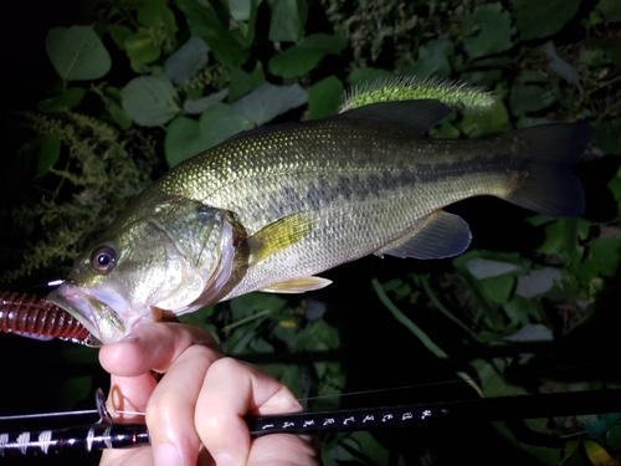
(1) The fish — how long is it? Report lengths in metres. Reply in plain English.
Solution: Looks like 0.270 metres.
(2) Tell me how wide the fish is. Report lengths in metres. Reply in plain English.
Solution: Around 0.077 metres, I'd say.
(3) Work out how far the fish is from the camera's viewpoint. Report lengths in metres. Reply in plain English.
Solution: Its depth is about 0.317 metres.
